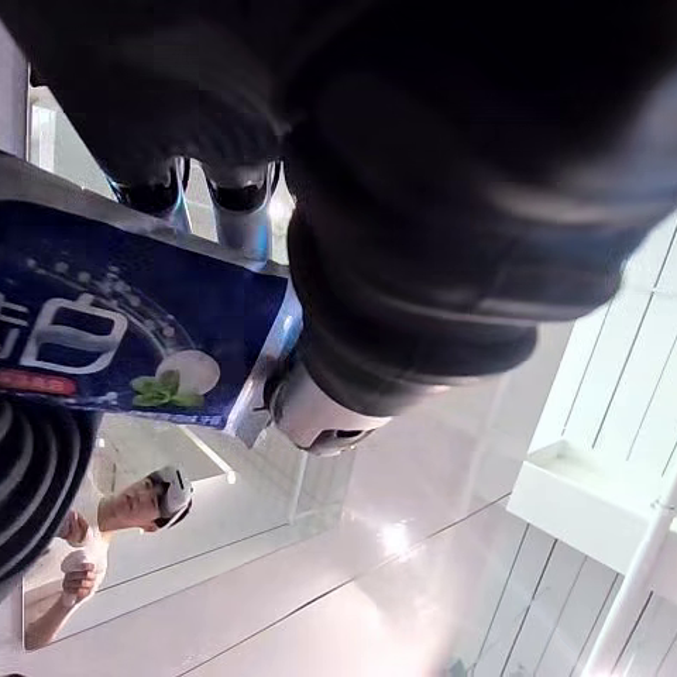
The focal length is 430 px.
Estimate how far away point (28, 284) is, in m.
0.095
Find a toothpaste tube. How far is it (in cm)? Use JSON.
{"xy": [102, 310], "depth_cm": 10.2}
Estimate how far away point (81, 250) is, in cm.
9.6
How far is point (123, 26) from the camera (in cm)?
5.2
